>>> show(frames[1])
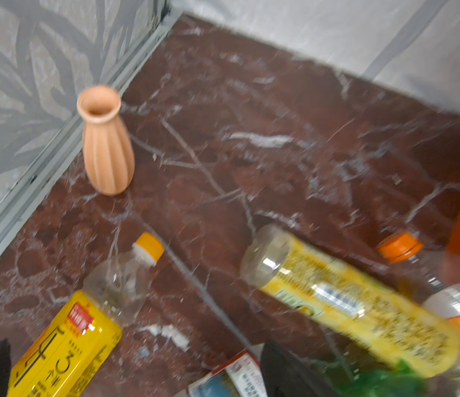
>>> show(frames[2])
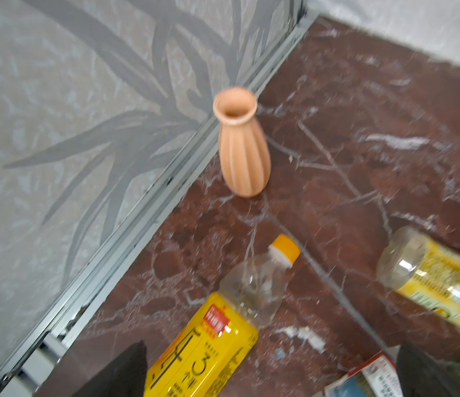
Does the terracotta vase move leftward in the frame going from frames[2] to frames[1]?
Yes
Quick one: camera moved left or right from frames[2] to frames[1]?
Right
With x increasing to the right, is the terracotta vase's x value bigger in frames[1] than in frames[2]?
No
